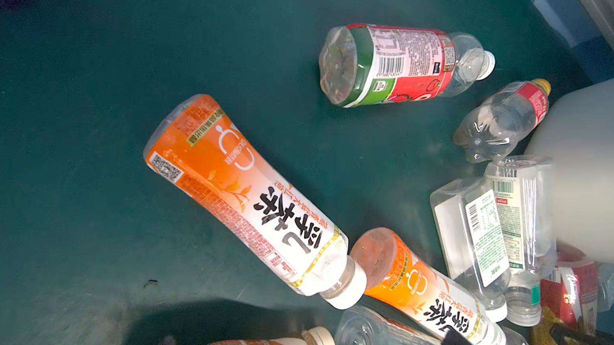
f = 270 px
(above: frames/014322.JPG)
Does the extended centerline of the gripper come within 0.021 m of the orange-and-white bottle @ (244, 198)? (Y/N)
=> N
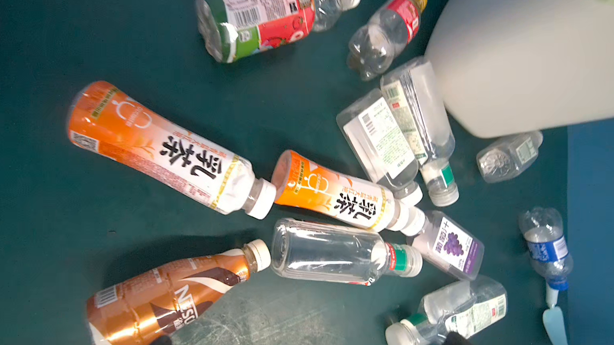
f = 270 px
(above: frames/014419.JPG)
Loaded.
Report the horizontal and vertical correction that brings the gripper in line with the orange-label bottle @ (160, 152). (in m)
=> 0.129 m left, 0.007 m up
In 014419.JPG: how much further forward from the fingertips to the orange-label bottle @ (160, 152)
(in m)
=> 0.168 m
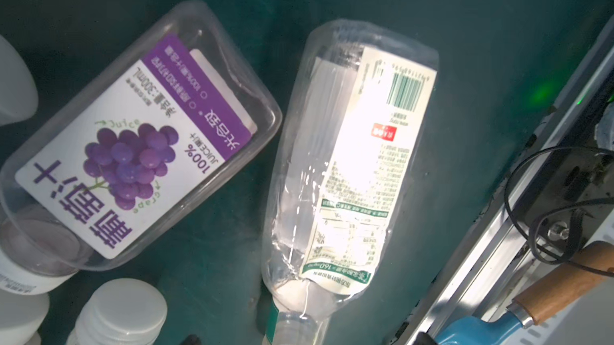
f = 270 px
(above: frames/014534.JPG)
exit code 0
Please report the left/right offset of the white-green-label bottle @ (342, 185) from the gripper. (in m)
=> 0.019 m right
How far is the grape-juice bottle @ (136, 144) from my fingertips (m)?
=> 0.107 m
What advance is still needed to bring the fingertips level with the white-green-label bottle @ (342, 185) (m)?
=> 0.054 m
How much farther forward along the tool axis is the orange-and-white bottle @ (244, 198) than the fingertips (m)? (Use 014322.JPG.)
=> 0.092 m
